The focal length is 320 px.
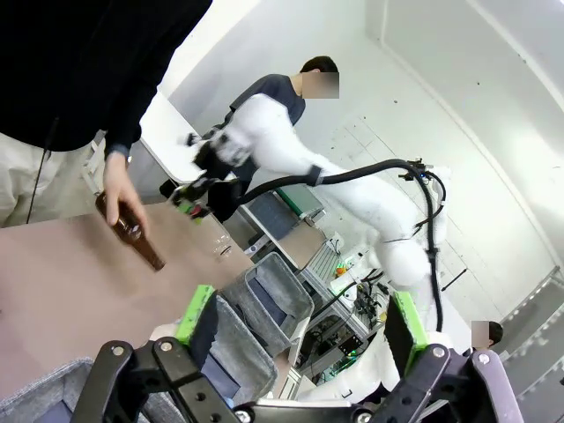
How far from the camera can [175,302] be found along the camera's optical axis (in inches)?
29.13

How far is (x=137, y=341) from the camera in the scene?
548mm

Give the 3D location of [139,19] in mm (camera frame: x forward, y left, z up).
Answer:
(441, 267, 373)

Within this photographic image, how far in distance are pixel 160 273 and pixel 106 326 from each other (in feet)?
0.912

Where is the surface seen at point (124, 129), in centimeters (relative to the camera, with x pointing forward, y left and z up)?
(64.7, 37.9, 22.7)

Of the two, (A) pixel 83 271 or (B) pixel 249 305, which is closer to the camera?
(A) pixel 83 271

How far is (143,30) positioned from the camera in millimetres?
469

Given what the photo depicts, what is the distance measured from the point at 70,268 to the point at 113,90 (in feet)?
1.248

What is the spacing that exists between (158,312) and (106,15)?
2.011 ft

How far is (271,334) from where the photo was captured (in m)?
0.831

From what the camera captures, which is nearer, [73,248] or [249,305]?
[73,248]

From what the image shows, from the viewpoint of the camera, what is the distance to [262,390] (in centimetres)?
65.3

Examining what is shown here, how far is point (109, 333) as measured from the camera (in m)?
0.509

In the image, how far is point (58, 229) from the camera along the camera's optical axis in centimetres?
59.4

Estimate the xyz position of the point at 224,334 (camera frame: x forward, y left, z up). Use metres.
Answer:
(0.701, 0.149, -0.247)

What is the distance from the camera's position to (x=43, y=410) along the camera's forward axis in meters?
0.289

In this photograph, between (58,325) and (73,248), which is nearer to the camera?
(58,325)

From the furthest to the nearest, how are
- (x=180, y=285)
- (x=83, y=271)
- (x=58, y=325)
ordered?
1. (x=180, y=285)
2. (x=83, y=271)
3. (x=58, y=325)

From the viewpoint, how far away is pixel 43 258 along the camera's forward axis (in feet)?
1.643

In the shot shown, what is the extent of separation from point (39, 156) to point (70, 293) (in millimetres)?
313

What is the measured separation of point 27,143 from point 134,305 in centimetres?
42.3

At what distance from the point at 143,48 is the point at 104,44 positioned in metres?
0.107

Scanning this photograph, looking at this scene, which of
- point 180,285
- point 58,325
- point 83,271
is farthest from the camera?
point 180,285
